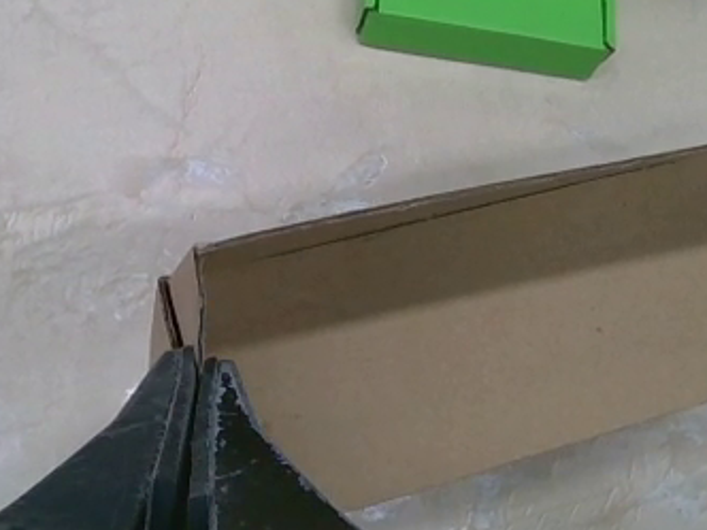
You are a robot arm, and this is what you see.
distance the surface at [448, 50] and the surface at [424, 184]
The direct distance between the surface at [448, 50] and the surface at [424, 184] works out to 7.3cm.
Tell me which of the surface at [682, 126] and the surface at [113, 150] sits nearer to the lens.
The nearer to the camera, of the surface at [682, 126] and the surface at [113, 150], is the surface at [113, 150].
Of the surface at [665, 382] and the surface at [448, 50], which one is farther from the camera?
Of the surface at [448, 50] and the surface at [665, 382], the one sitting further away is the surface at [448, 50].
how far away is the surface at [282, 139] from the camera in this shot
The z-distance from the camera to the surface at [282, 139] is 40.2cm.
Straight-line distance, the surface at [282, 139] to the surface at [403, 171]?
The straight-line distance between the surface at [282, 139] and the surface at [403, 171] is 6.1cm.
